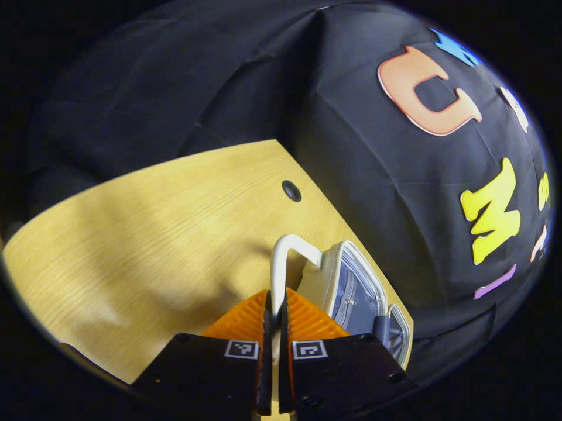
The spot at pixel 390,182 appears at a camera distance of 40.7 centimeters.
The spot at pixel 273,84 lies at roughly 39.6 centimeters from the camera.
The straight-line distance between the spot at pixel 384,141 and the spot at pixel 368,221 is 24.9 centimeters.
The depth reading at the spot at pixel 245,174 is 29.3 centimeters.
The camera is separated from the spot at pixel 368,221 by 47.6 centimeters.
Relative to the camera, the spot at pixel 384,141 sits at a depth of 37.1 centimeters.
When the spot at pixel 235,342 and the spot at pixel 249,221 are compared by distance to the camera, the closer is the spot at pixel 235,342.
